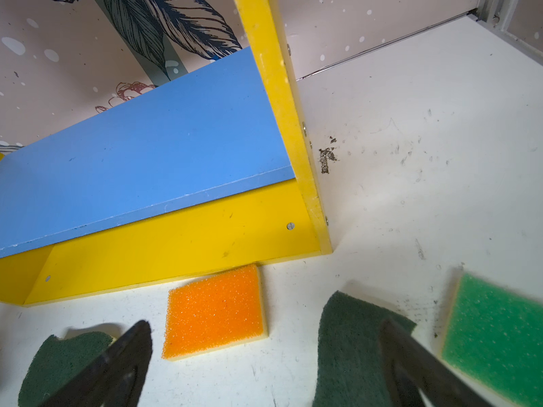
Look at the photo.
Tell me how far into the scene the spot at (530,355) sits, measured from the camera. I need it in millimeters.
Somewhere near 161 millimeters.

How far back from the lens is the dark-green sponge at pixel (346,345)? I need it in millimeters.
Roughly 194 millimeters.

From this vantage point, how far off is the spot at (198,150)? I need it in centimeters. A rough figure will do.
Its depth is about 20 centimeters.

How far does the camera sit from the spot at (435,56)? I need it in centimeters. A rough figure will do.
Approximately 38 centimeters.

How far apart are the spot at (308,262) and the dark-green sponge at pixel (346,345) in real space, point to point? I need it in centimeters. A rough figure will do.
Somewhere around 9 centimeters.

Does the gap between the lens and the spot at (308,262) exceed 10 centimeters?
Yes

